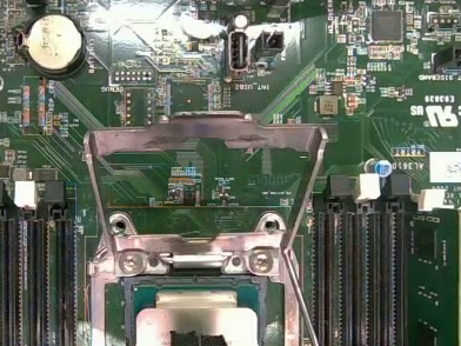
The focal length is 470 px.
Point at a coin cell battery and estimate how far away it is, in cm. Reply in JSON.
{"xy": [57, 45], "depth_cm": 16.8}
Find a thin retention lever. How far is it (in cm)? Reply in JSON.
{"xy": [311, 330], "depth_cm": 17.3}
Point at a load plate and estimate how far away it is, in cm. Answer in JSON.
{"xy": [196, 128], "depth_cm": 17.3}
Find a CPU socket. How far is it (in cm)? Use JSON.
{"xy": [196, 260], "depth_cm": 16.5}
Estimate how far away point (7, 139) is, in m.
0.174
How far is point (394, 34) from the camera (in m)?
0.175
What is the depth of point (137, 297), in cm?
16.7
